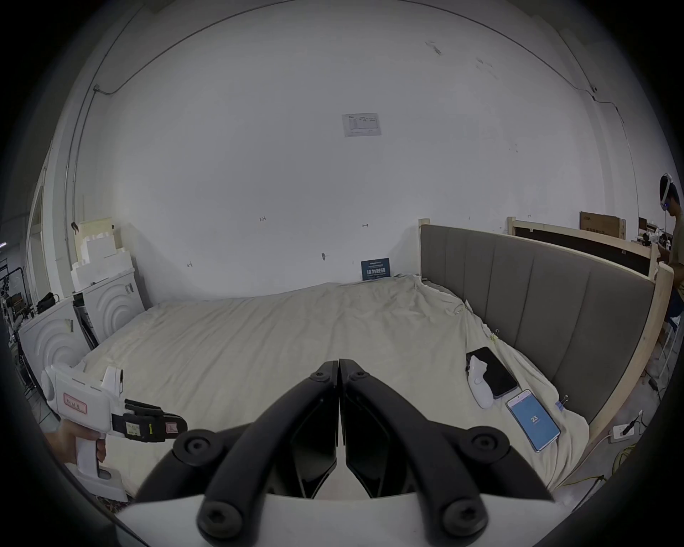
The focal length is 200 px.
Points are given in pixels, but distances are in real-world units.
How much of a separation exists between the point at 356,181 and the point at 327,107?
0.530m

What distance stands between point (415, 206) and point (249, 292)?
1199mm

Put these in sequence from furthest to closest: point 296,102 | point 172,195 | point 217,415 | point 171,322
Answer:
1. point 172,195
2. point 296,102
3. point 171,322
4. point 217,415

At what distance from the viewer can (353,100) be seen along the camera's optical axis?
951 millimetres

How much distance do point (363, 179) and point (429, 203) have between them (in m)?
0.439

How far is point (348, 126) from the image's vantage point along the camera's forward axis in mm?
1005

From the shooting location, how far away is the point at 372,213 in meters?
1.157

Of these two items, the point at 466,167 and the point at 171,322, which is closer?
the point at 171,322

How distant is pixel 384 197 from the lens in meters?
1.133

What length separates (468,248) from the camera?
633 millimetres

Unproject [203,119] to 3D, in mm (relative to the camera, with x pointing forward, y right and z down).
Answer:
(907, -964, -1075)

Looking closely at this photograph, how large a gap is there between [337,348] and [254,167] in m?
1.117

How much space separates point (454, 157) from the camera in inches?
41.74

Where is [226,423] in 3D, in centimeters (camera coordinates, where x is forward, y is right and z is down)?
(33.7, -27.2, 35.1)

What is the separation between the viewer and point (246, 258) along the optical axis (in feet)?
3.918

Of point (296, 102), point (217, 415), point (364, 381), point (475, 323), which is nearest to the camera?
point (364, 381)

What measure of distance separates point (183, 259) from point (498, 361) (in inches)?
69.55

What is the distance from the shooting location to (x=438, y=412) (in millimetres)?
326

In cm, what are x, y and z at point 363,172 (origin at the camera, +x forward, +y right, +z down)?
(109.0, 12.3, -59.4)

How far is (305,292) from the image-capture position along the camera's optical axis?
1.141 metres

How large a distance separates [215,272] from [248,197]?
0.554 m

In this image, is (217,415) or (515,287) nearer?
(217,415)

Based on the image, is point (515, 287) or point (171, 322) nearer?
point (515, 287)
